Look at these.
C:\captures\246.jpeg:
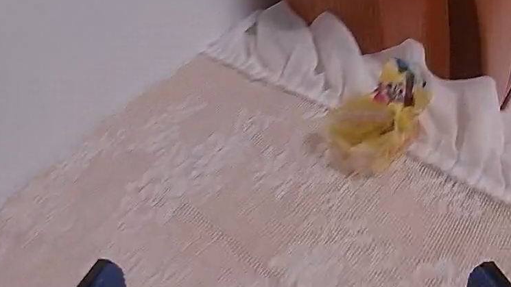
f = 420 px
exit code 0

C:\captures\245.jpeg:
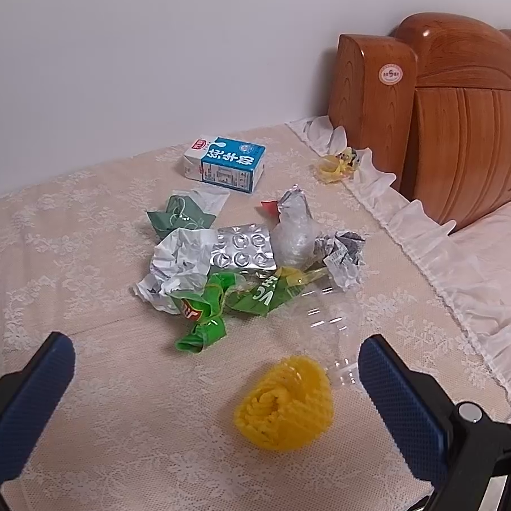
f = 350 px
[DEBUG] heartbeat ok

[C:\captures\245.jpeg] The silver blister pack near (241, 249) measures 6 centimeters across.
